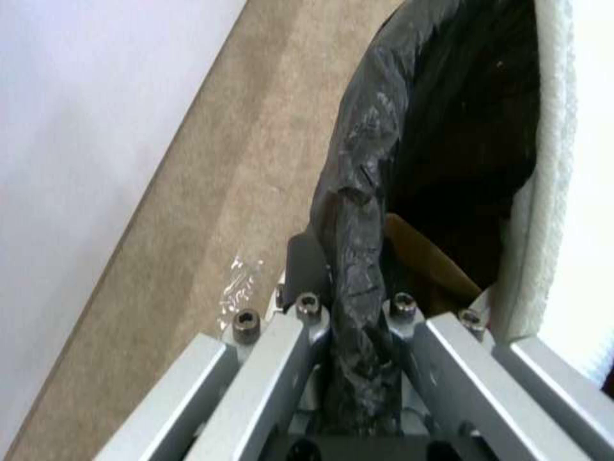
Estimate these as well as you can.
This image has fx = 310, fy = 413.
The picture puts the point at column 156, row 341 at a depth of 18.9 in.
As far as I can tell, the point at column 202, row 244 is 21.7 in from the camera.
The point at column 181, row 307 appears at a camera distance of 19.8 in.
